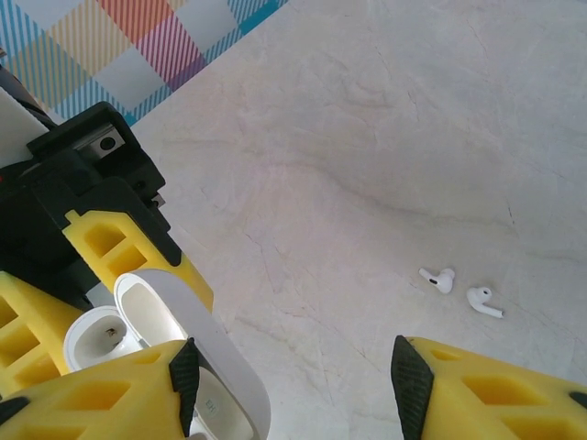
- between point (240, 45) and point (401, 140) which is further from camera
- Point (240, 45).
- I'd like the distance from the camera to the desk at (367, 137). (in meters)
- 0.436 m.
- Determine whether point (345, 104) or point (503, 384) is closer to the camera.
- Point (503, 384).
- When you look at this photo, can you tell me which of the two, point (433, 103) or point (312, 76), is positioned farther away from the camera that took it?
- Point (312, 76).
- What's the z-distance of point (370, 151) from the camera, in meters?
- 0.426 m.
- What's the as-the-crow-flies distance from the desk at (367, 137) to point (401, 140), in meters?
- 0.041 m.
